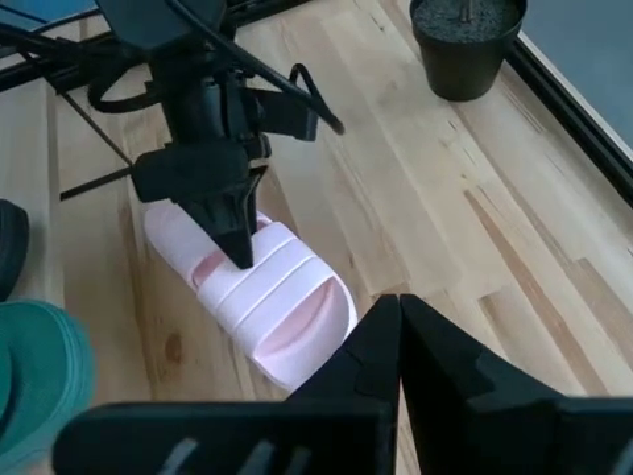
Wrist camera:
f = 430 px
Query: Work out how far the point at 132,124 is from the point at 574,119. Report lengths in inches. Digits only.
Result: 22
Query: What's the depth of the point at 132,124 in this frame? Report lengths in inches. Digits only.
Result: 24
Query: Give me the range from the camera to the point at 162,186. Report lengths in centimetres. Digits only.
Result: 30
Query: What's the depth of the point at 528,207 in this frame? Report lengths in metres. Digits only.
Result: 0.43
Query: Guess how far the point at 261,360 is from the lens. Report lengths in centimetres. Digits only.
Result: 35
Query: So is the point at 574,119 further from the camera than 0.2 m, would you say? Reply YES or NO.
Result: YES.
